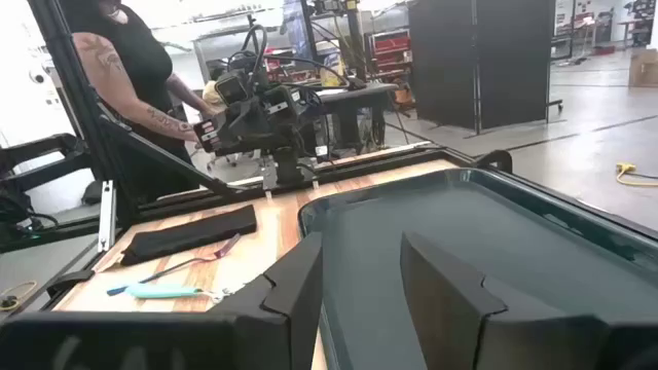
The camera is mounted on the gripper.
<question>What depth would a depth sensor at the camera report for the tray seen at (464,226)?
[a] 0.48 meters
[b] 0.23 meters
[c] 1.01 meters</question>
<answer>[a]</answer>
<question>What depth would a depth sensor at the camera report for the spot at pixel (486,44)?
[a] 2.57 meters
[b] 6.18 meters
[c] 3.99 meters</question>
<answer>[c]</answer>
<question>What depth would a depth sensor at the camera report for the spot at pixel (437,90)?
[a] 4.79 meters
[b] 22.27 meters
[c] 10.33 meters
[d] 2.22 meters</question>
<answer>[a]</answer>
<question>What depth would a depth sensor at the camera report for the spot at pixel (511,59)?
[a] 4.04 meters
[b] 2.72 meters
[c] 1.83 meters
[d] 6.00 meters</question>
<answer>[a]</answer>
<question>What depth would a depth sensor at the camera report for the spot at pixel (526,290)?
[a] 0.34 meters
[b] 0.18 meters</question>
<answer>[a]</answer>
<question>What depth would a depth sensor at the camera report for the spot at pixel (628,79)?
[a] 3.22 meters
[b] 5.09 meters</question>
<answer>[b]</answer>
